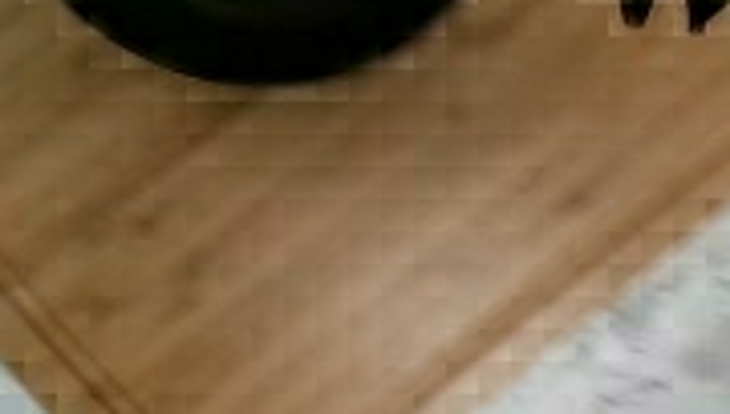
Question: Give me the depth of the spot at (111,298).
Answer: 45.1 cm

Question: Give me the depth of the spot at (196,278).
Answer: 45.1 cm

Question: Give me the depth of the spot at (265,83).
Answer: 39.9 cm

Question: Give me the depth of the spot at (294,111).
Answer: 45.5 cm

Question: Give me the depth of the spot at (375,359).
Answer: 44.8 cm

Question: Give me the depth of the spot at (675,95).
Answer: 45.6 cm

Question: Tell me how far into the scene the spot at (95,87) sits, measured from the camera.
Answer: 45.6 cm

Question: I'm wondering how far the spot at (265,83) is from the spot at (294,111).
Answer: 5.7 cm

